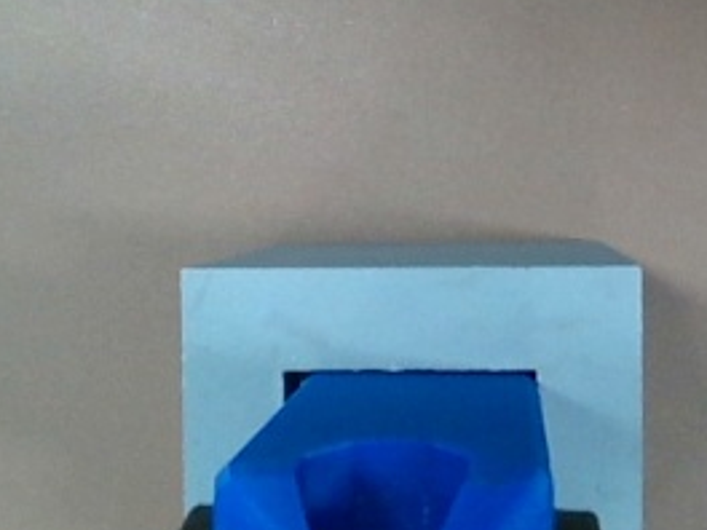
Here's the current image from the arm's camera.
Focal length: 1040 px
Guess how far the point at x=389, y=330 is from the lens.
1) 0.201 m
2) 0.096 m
1
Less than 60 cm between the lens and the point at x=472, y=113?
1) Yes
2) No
1
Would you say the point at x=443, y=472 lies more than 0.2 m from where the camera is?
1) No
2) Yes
1
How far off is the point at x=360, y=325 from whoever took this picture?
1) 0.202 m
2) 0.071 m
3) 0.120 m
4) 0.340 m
1
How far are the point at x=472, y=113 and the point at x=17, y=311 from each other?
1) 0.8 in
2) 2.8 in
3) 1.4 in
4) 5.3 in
4
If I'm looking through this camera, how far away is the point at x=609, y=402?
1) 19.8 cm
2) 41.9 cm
1
